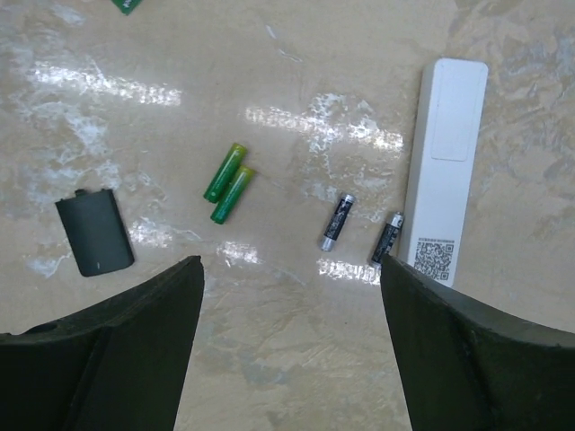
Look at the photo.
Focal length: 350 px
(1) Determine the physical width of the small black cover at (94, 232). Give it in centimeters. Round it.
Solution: Probably around 4cm.
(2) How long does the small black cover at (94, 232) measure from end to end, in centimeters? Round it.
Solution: Roughly 6cm.
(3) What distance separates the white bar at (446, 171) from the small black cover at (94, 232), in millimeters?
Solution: They're about 239mm apart.
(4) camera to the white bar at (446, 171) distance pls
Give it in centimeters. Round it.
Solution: Approximately 23cm.
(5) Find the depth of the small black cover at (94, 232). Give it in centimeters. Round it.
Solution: The small black cover at (94, 232) sits about 24cm away.
